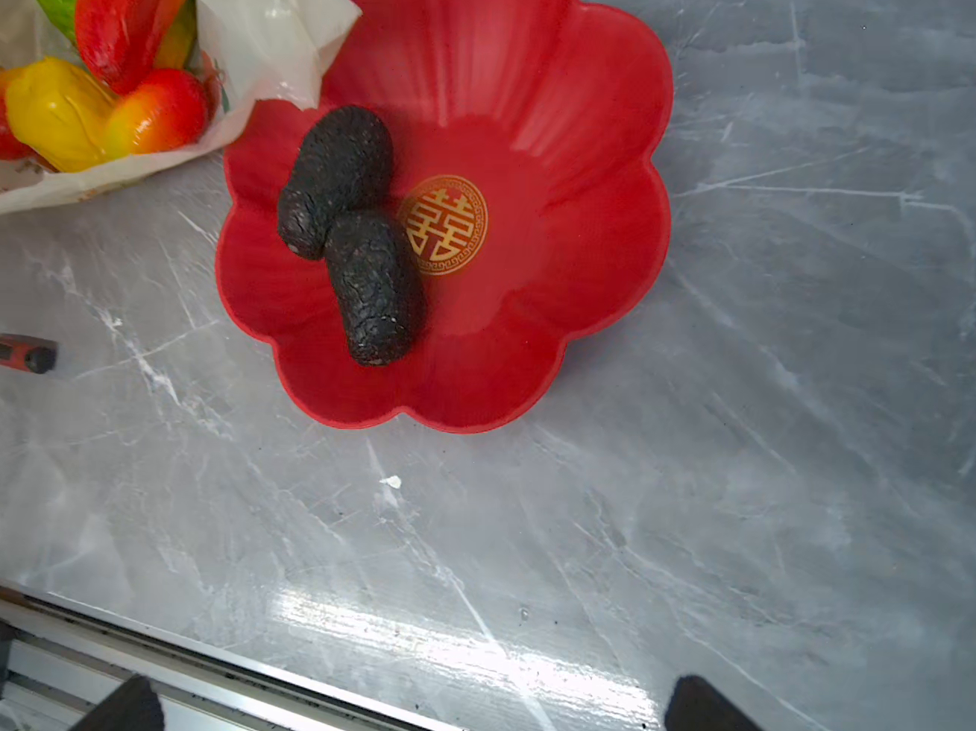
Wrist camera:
Question: In the picture, is the red flower-shaped dish seen at column 519, row 89 further left or further right than the large orange-red oblong fruit seen at column 126, row 15? Return JSON.
Answer: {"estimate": "right"}

Question: As seen in the frame, on which horizontal side of the dark rough fruit seen at column 340, row 179 are the fingertips? Return JSON.
Answer: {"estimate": "right"}

Question: Which side of the image would the red flower-shaped dish seen at column 519, row 89 move toward on its way to the red-yellow fruit seen at column 161, row 115, the left or the right? Return JSON.
Answer: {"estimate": "left"}

Question: If you start at the large orange-red oblong fruit seen at column 126, row 15 and move toward the dark rough fruit seen at column 340, row 179 in the picture, do you go down or up? Return JSON.
Answer: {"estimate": "down"}

